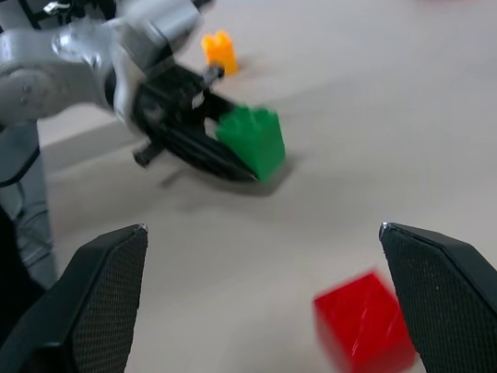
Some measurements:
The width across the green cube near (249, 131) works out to 5.0 centimeters.
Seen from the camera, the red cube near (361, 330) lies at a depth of 13.5 centimeters.
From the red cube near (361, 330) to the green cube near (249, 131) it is 14.3 centimeters.
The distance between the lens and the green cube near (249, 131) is 23.8 centimeters.
